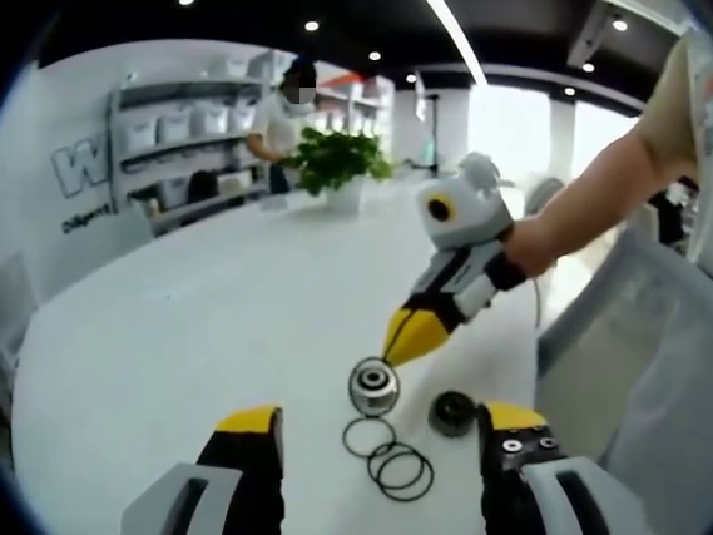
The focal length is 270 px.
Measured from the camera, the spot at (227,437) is 76 millimeters away.
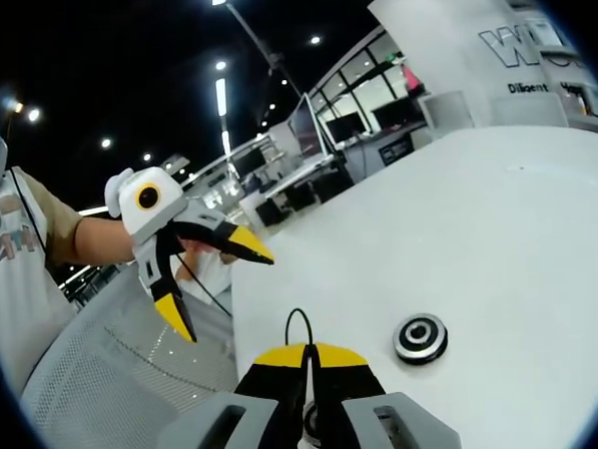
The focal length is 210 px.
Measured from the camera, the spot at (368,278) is 241 millimeters away.
